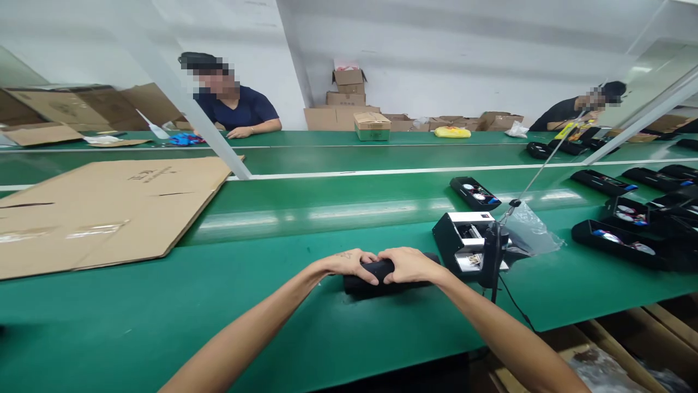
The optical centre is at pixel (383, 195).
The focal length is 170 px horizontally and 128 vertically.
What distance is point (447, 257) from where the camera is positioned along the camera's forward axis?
468mm

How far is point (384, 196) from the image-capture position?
0.717 m

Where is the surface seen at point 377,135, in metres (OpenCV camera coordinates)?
(-0.038, -0.549, 1.171)

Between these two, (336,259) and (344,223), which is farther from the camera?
(344,223)

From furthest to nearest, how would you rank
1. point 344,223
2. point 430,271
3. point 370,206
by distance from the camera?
point 370,206 > point 344,223 > point 430,271

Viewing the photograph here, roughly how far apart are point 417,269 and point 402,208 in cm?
36.8

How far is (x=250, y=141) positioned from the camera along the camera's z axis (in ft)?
3.897

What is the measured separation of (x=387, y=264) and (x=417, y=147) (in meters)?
1.083

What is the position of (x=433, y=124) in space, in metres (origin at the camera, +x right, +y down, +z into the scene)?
(0.801, -1.499, 2.724)

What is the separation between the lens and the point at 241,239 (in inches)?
20.26

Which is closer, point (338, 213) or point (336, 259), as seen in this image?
point (336, 259)

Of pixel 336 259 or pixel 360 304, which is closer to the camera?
pixel 336 259

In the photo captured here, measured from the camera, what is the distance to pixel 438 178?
32.89 inches

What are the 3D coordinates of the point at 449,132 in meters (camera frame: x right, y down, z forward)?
(0.525, -0.664, 1.362)

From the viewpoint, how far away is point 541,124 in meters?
1.896

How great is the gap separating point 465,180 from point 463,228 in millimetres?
424

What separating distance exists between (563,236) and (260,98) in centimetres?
196.7

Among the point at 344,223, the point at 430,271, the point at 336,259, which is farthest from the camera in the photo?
the point at 344,223

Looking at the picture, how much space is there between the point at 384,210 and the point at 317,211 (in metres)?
0.251

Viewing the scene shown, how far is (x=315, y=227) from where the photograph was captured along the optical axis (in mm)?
567

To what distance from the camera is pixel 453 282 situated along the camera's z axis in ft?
0.987

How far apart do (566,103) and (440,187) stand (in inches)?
88.49

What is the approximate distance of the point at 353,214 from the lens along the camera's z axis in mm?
626
